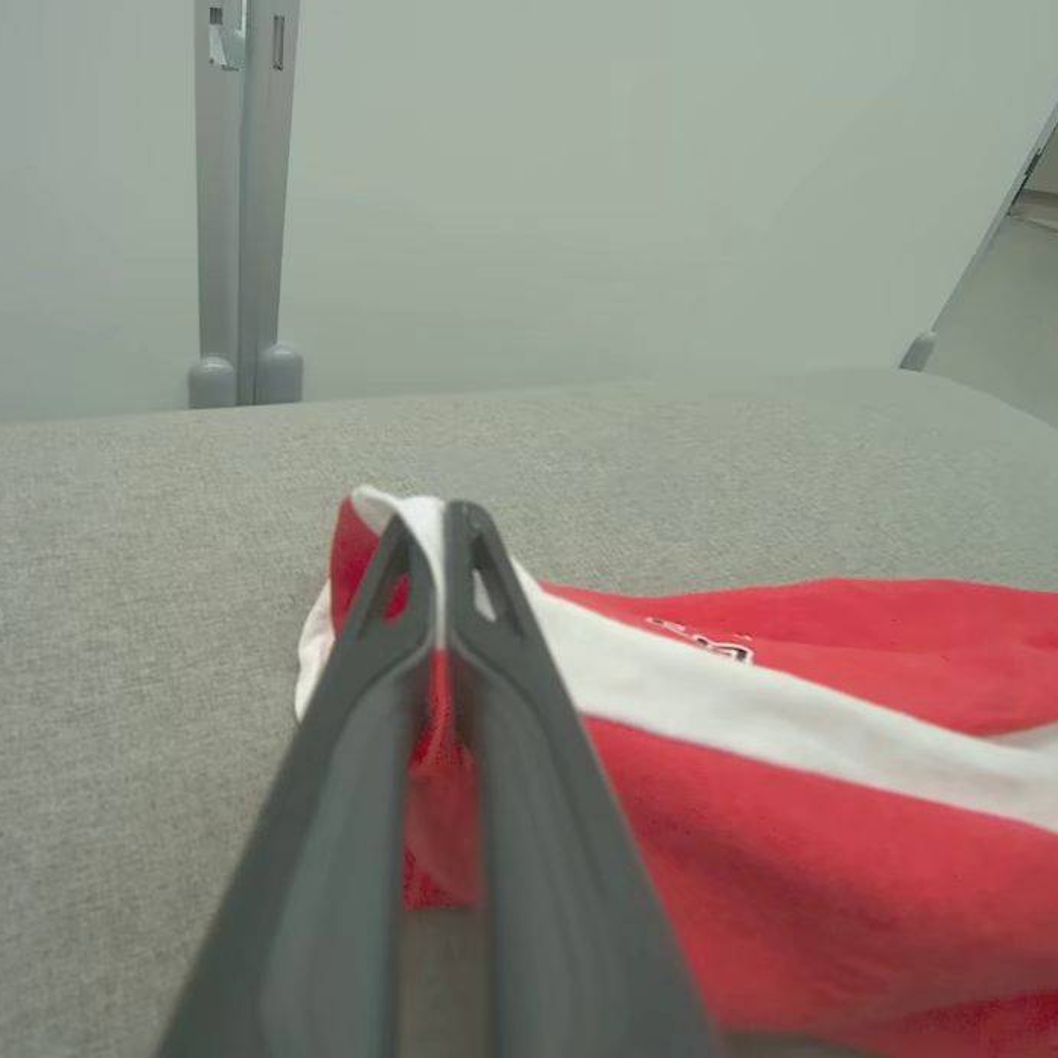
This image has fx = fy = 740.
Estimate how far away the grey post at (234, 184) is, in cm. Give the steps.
Physical size ≈ 7.0 cm
Edges: (197, 184), (287, 185)
Size in the image = √((287 - 197)² + (185 - 184)²) = 90 px
Depth = focal length · physical size / size in the image = 740 · 7.0 / 90 = 57.6 cm
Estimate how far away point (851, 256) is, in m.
0.906
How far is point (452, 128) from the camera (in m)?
0.621
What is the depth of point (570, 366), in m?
0.825
